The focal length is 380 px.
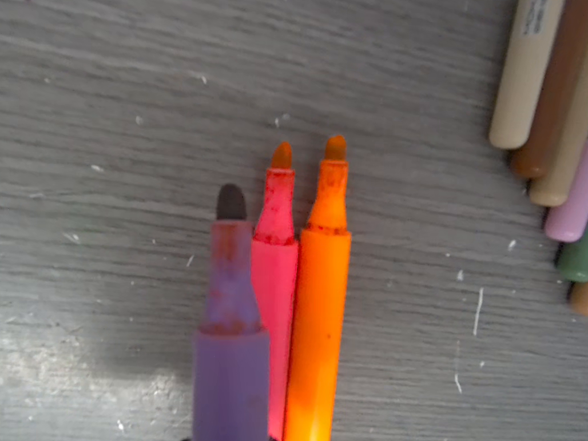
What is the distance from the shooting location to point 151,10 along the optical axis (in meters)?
0.10

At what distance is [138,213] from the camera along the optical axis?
0.349ft

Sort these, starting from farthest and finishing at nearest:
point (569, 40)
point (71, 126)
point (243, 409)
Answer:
point (569, 40)
point (71, 126)
point (243, 409)

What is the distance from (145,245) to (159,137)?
3.0 centimetres

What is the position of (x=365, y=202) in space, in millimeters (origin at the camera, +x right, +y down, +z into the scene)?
(21, -5, 127)

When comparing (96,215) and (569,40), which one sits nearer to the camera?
(96,215)

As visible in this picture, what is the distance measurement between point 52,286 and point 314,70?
0.10 metres

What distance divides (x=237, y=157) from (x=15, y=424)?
4.02 inches

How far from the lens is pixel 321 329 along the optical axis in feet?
0.37

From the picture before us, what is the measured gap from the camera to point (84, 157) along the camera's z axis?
0.327ft

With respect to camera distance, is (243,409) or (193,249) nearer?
(243,409)

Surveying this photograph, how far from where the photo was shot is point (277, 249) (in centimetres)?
10.6

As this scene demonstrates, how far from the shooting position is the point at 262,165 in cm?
11.5

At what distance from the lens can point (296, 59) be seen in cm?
11.3

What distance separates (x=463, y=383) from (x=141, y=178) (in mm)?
132

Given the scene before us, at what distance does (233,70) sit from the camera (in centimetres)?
10.8

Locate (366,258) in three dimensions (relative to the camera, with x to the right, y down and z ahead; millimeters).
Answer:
(23, 12, 130)

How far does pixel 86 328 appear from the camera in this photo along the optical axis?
107mm

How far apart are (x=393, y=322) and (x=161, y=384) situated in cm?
8.0

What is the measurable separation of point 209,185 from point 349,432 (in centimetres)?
9.6

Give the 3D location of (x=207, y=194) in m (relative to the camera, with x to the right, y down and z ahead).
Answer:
(-0.026, -0.007, 0.111)

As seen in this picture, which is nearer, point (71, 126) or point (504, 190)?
point (71, 126)

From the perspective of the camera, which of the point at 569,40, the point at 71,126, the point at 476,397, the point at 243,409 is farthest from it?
the point at 476,397
